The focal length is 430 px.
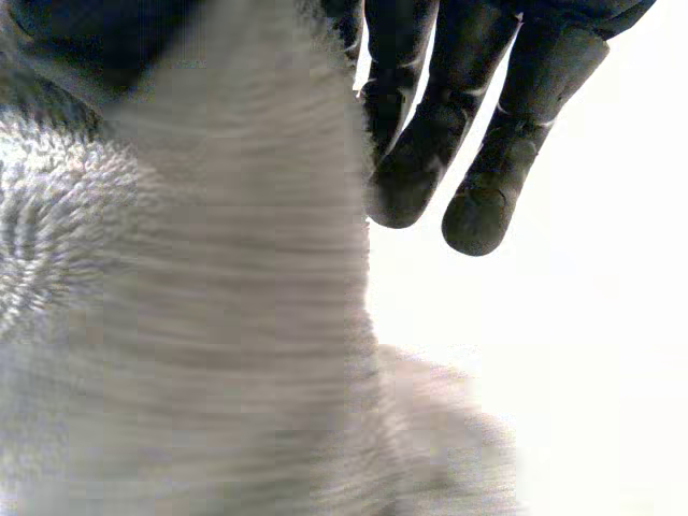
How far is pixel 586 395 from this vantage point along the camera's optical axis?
36.6cm

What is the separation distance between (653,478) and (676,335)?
21.4 centimetres

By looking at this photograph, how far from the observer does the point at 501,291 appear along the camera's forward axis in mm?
480

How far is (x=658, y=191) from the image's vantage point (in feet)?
1.830

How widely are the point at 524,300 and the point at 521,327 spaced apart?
1.92 inches

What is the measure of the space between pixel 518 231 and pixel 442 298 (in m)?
0.222

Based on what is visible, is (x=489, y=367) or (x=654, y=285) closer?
(x=489, y=367)

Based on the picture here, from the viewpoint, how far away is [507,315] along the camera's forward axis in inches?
17.60

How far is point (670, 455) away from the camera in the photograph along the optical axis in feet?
1.057

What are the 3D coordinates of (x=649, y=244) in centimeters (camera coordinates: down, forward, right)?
(-1.3, 56.1, 41.4)

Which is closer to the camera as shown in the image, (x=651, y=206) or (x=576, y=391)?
(x=576, y=391)

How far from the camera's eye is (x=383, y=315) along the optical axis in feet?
1.416

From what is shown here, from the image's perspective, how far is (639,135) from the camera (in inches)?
23.09

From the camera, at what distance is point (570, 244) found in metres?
0.595

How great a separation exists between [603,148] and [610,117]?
4.7 cm

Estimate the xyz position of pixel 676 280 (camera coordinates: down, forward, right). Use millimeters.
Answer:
(32, 529, 424)

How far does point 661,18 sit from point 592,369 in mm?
510

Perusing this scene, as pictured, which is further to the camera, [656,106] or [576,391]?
[656,106]

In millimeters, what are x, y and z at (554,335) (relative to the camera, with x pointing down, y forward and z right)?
(83, 427, 217)

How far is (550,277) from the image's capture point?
1.688 ft

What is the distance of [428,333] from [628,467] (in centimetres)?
18.2
